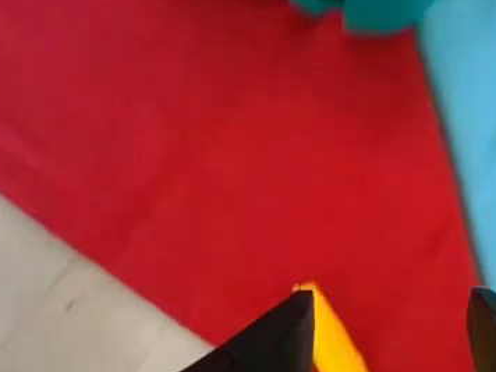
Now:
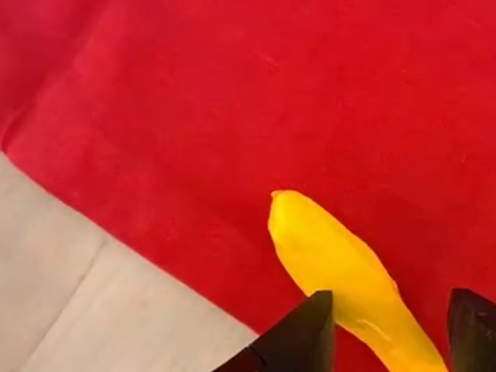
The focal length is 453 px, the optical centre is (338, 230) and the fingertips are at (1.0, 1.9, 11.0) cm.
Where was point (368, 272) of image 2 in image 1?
[347, 350]
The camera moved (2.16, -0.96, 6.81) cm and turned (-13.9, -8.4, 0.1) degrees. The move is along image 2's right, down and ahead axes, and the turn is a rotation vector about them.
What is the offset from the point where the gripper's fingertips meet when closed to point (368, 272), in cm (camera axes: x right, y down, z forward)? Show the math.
Match in image 1: (347, 350)
Lens distortion: small
Corrected for the turn = (347, 350) rotated by (13.9, 8.4, -0.1) degrees = (413, 238)
Shift in x = 413 - 368 = 45 px
Pixels from centre = 413 - 338 = 75 px
Depth = (focal length * move right - pixels from centre * move ahead) / shift = (453 * 2.16 - 75 * 6.81) / 45 = (978.48 - 510.75) / 45 = 467.73 / 45 = 10.4 cm
Right of the camera = (x - centre x) * depth / focal length = (368 - 338) * 10.4 / 453 = 0.7 cm
Down from the camera = (y - centre y) * depth / focal length = (272 - 230) * 10.4 / 453 = 1.0 cm
Offset = (right, down, depth) - fingertips = (0.7, 1.0, 10.4) - (1.0, 1.9, 11.0) = (-0.3, -0.9, -0.6) cm
Would closing now pinch that exact spot? maybe
